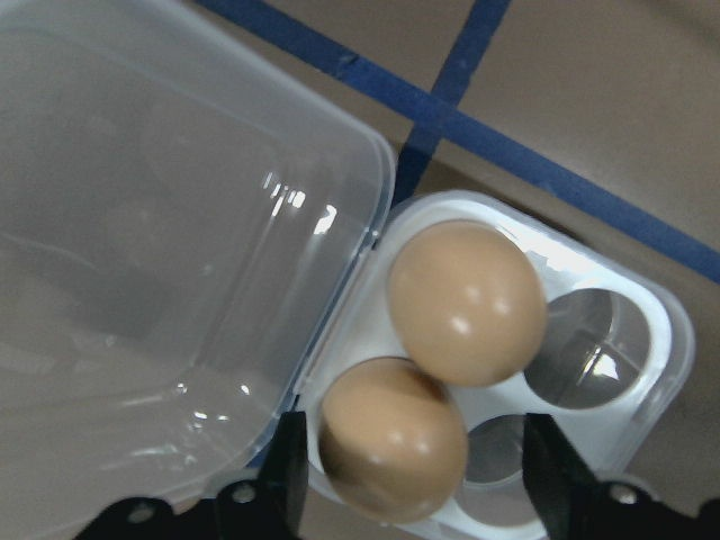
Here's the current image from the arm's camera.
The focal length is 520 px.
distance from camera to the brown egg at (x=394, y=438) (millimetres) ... 132
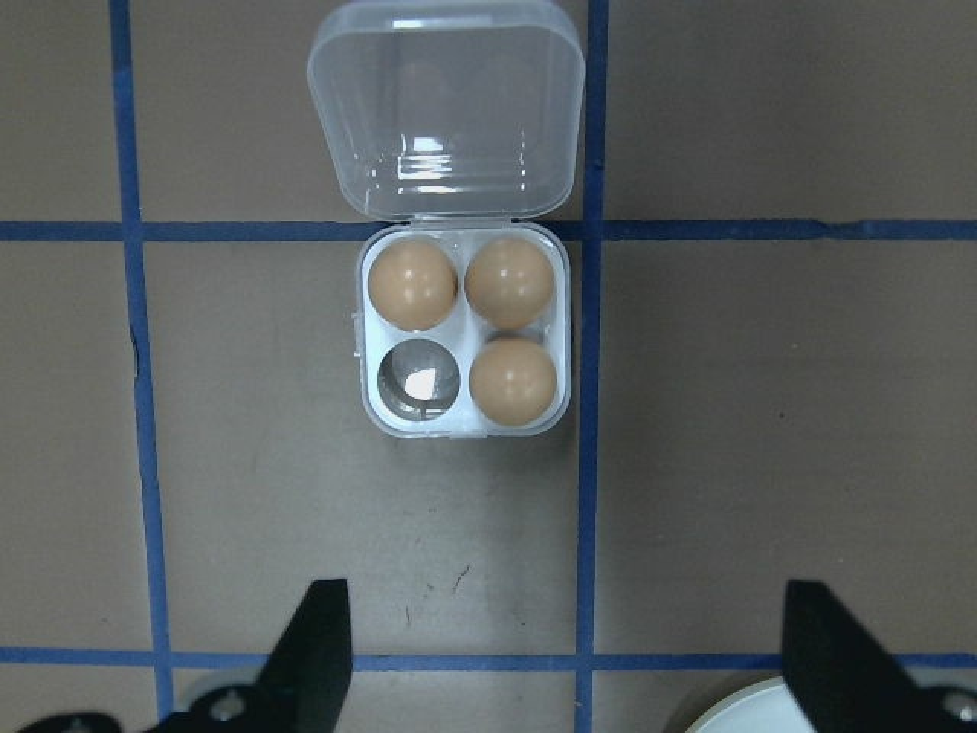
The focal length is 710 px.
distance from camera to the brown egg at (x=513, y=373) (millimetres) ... 325
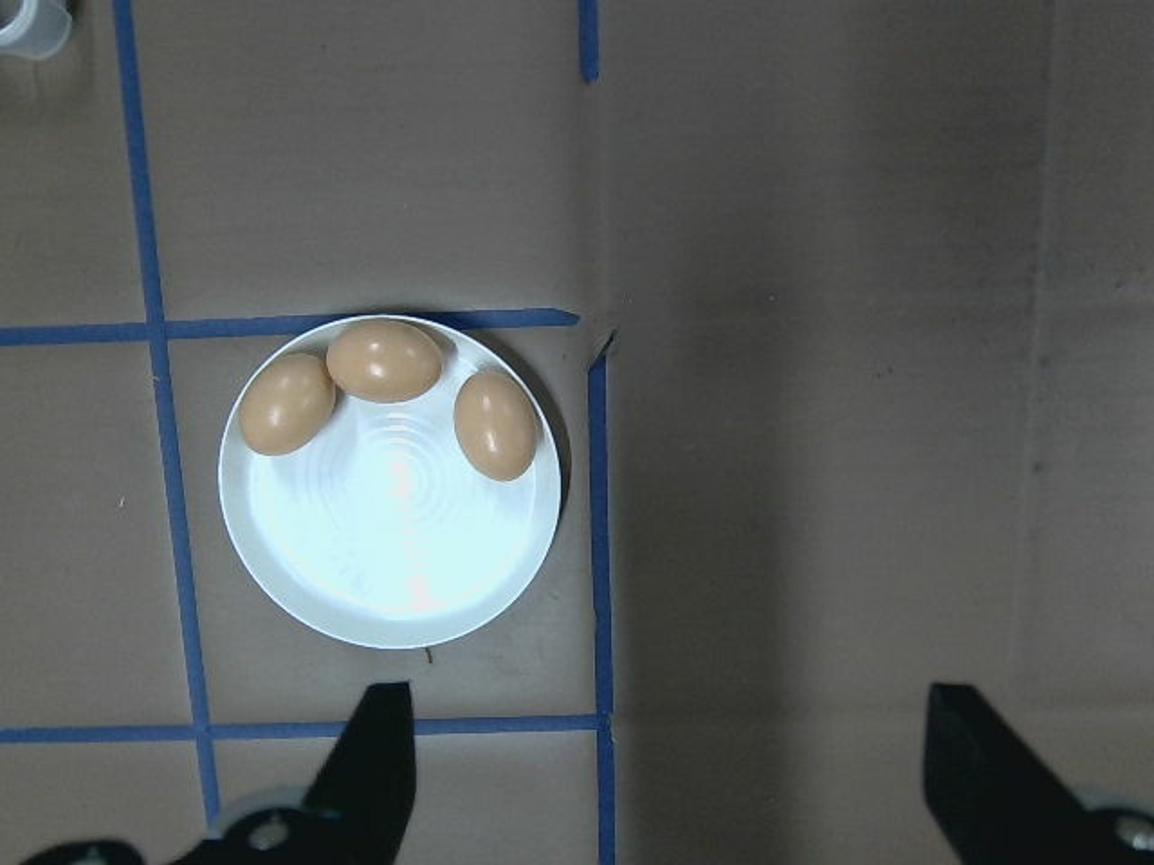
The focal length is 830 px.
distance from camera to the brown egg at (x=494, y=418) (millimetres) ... 426
